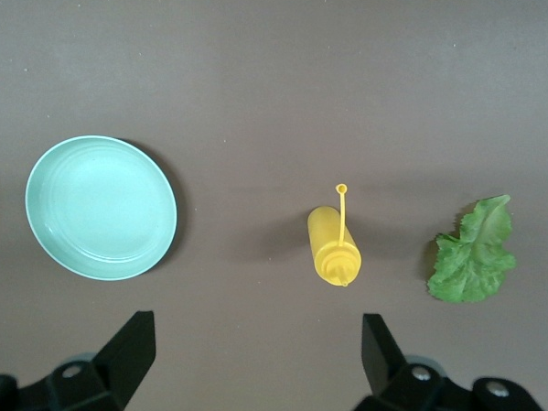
**Starting at the gripper's fingertips, how far do you go along each camera axis (x right, y down, z forward) to get to the yellow squeeze bottle? Answer in cm as x, y, z.**
(6.1, -0.5, 18.8)

**Identify the green lettuce leaf and give its position relative to the camera as x, y, z in cm, using the axes x right, y down, z forward.**
(26.7, 9.0, 49.7)

